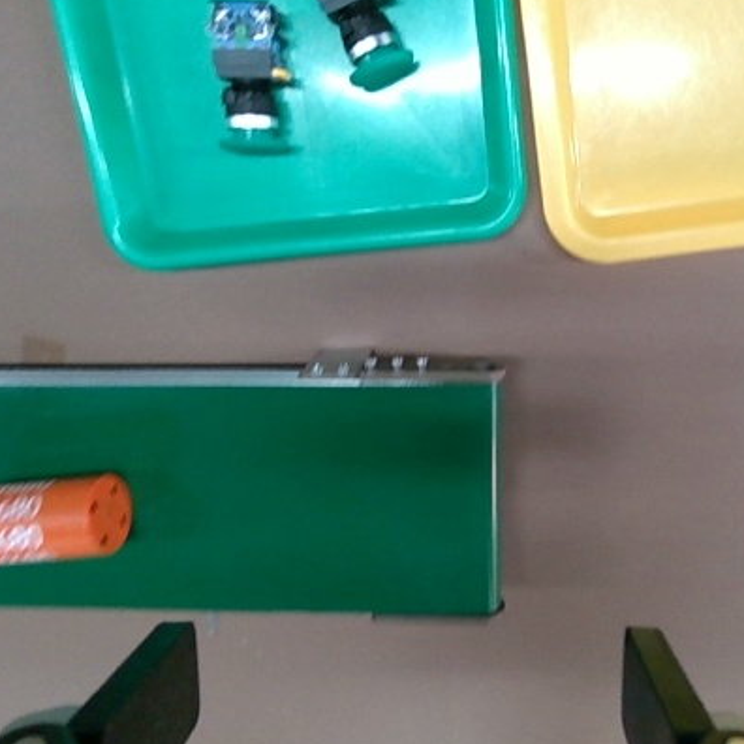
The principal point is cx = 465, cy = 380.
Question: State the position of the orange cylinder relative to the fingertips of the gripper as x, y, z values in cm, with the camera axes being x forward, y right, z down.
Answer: (24.2, -21.3, 1.7)

